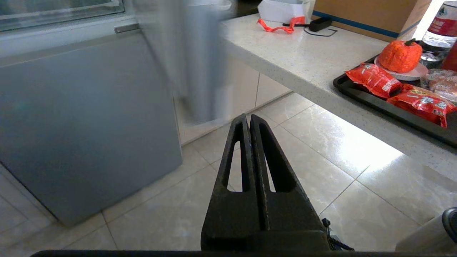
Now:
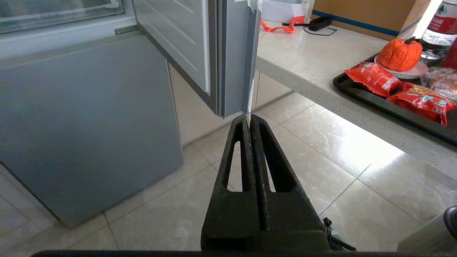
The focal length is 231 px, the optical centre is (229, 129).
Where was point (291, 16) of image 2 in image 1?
[292, 16]
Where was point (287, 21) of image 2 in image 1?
[288, 21]
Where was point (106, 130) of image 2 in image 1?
[105, 129]
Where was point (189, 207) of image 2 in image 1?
[188, 207]
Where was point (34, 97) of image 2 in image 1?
[32, 95]
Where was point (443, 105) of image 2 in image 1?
[443, 107]
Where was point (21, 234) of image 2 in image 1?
[19, 233]
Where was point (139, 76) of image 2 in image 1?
[139, 76]
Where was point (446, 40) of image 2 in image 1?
[446, 42]
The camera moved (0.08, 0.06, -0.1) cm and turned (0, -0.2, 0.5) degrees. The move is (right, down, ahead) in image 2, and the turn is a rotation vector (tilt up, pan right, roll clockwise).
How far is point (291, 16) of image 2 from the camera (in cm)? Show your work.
In image 1: (292, 16)
Lens distortion: small
With the camera's turn undone = (292, 16) rotated by (0, 0.2, -0.5) degrees = (292, 15)
Shift in x = 292 − 291 = 1 px, too small to triangulate
Depth by eye ≈ 69.7 cm
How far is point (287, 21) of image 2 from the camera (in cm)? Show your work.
In image 1: (288, 21)
Lens distortion: small
With the camera's turn undone = (288, 21) rotated by (0, 0.2, -0.5) degrees = (288, 20)
Shift in x = 288 − 287 = 1 px, too small to triangulate
Depth by eye ≈ 70.8 cm
